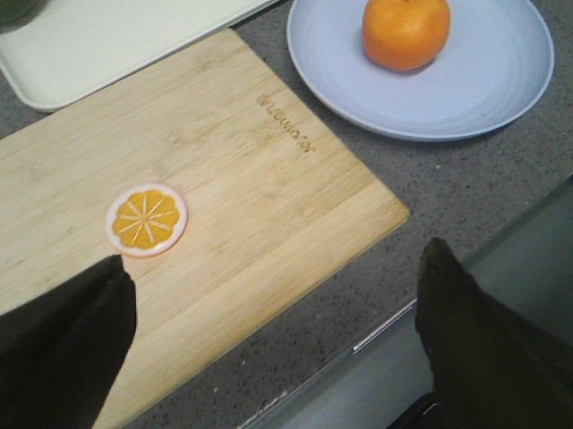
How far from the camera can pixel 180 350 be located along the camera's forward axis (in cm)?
27.7

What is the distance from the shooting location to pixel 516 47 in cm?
39.0

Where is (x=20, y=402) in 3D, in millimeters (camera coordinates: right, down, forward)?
(-40, 32, 67)

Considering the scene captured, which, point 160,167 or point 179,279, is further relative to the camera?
point 160,167

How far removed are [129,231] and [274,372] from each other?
0.14m

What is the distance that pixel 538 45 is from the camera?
374mm

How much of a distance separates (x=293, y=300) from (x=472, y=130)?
0.20m

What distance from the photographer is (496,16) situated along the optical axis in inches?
16.04

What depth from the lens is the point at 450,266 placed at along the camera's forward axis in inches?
3.85

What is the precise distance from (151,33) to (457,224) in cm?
32.3

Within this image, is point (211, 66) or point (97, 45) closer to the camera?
point (211, 66)

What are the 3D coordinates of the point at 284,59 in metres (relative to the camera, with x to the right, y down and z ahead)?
(-0.003, -0.126, 0.408)

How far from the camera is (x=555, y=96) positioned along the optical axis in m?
0.38

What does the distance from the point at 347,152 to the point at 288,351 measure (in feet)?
0.51

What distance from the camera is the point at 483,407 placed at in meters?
0.08

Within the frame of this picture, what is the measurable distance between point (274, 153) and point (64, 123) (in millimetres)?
172

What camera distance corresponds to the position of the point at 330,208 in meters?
0.33

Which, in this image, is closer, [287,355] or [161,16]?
[287,355]

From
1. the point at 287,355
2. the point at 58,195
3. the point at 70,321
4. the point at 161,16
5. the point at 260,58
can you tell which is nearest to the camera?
the point at 70,321

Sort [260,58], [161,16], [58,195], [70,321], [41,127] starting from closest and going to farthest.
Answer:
[70,321], [58,195], [41,127], [260,58], [161,16]

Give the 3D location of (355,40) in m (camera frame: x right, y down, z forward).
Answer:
(0.064, -0.144, 0.411)

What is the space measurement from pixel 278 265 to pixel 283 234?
24mm

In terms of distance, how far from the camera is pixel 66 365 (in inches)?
3.07
